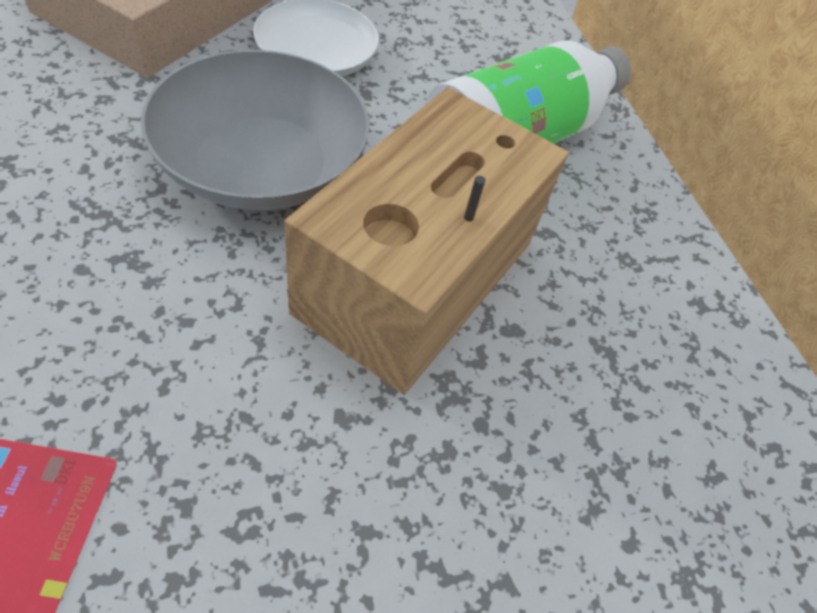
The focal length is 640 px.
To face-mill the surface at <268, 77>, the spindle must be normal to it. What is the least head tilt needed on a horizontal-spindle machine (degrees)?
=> about 36°
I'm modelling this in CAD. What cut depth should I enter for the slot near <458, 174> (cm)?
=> about 1 cm
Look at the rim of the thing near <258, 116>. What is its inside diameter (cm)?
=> about 12 cm
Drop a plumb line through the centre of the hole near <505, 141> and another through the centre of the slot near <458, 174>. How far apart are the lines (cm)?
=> about 4 cm
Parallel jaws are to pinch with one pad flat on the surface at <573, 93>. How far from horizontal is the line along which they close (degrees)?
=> about 41°
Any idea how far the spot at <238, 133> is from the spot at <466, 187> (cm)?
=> about 17 cm
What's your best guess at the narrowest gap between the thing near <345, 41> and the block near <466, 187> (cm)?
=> about 10 cm
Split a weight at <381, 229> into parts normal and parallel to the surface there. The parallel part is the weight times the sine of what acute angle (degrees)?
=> about 0°
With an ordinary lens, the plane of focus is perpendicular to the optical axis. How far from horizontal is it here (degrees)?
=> about 35°
